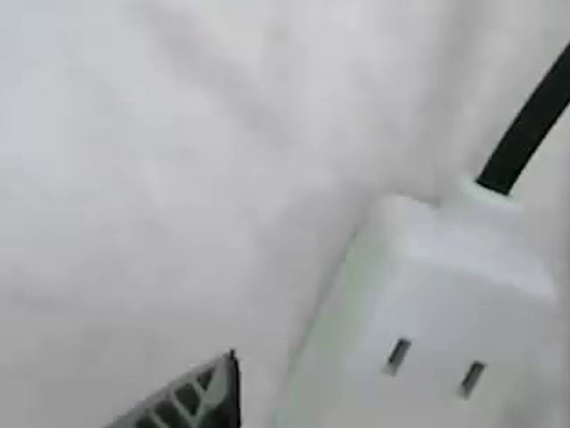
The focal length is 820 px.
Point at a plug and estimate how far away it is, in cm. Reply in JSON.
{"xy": [430, 328], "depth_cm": 13.7}
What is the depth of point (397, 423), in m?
0.146
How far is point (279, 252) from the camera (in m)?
0.142
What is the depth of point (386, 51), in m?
0.128
